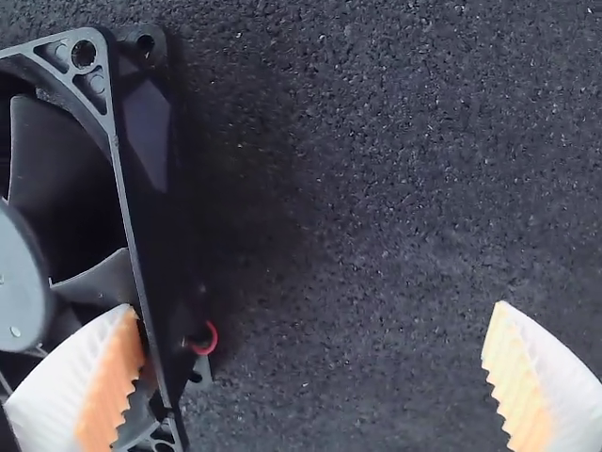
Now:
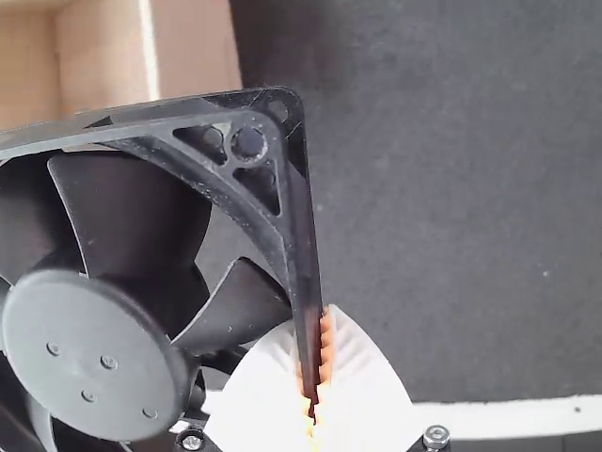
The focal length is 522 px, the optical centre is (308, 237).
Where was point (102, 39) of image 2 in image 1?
out of view
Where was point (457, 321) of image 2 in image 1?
out of view
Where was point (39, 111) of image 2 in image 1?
out of view
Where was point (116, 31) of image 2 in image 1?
out of view
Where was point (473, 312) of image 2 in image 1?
out of view
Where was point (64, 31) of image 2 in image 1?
out of view
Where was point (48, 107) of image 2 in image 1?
out of view
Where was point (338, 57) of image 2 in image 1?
out of view
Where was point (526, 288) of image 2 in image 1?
out of view
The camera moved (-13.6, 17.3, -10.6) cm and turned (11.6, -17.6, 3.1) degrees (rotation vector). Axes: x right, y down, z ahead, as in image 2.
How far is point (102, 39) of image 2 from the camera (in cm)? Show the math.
Same point in image 1: out of view, so can't triangulate
Depth ≈ 34.0 cm
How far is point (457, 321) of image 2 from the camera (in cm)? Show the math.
Same point in image 1: out of view, so can't triangulate
Depth ≈ 29.7 cm
